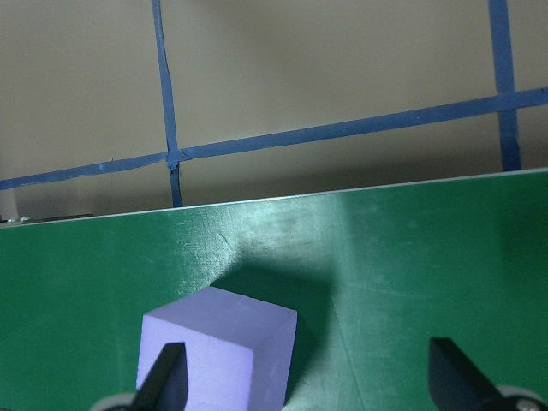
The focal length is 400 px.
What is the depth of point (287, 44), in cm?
28.2
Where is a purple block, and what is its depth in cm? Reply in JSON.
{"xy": [219, 342], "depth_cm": 17.8}
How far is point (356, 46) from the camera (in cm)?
26.5
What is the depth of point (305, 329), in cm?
22.2
